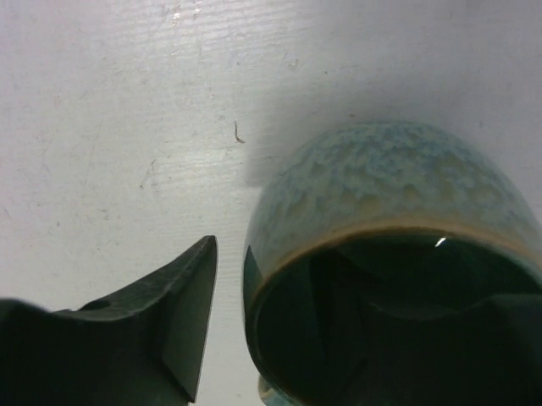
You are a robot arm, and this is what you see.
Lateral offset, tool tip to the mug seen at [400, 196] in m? 0.035 meters right
